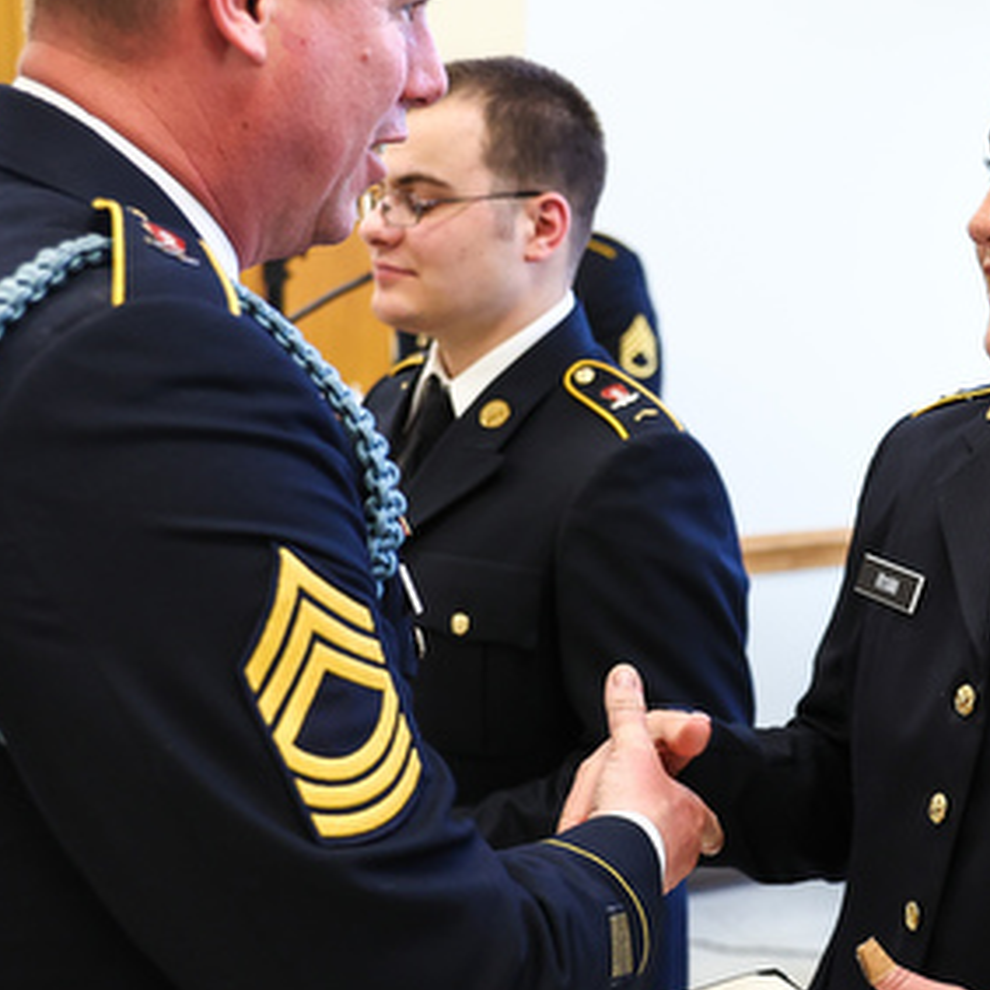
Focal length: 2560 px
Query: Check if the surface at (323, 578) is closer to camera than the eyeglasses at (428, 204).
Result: yes
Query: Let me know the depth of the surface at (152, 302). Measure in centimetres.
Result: I'd estimate 97.8 cm.
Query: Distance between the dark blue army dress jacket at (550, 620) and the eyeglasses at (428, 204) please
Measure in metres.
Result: About 0.321 m apart.
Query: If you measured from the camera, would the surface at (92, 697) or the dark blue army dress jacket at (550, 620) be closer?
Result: Looks like the surface at (92, 697).
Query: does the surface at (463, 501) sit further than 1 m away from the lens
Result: yes
